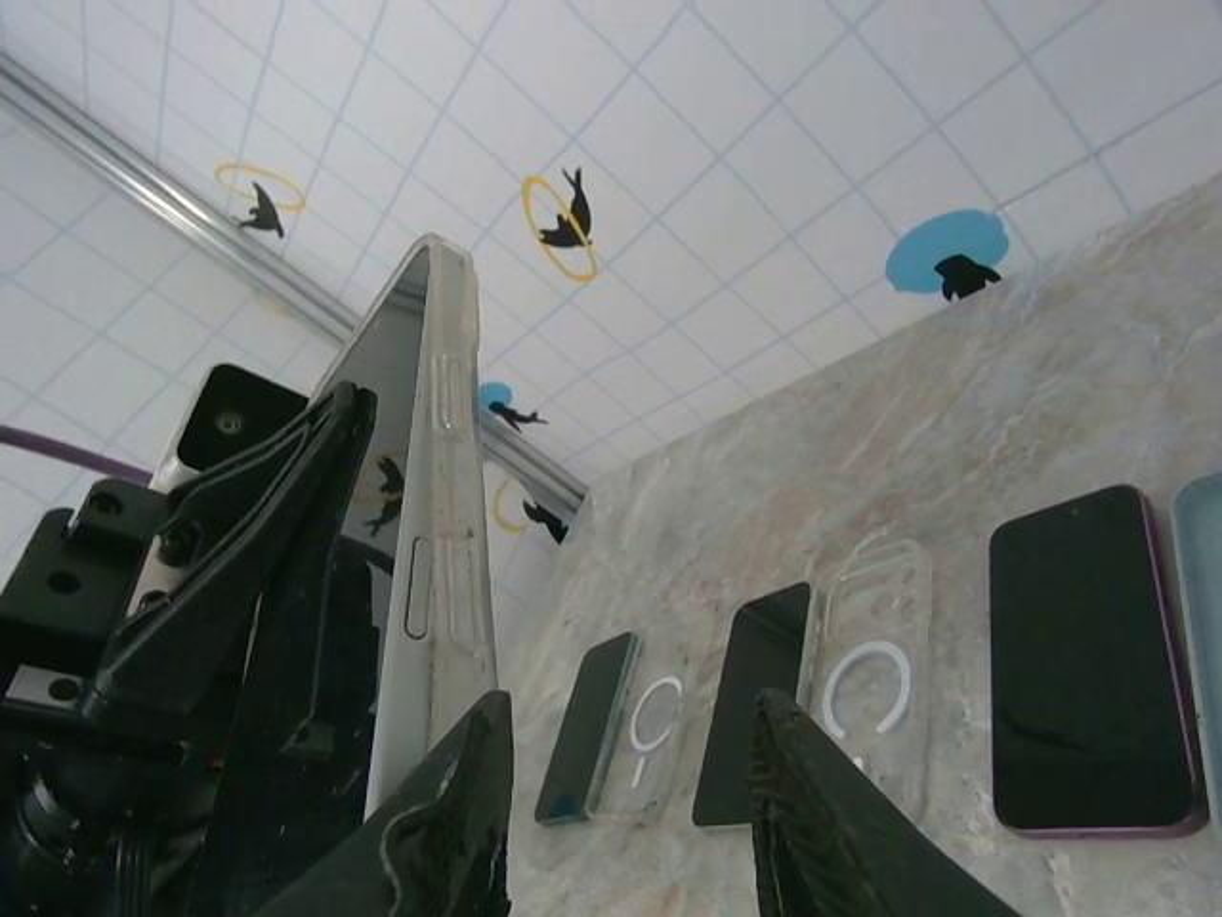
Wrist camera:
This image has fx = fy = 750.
Q: In the camera's frame, with x right, y down, z forward, what is the (x, y, z) position of the dark phone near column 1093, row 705 in cm?
A: (17.9, 9.3, 27.9)
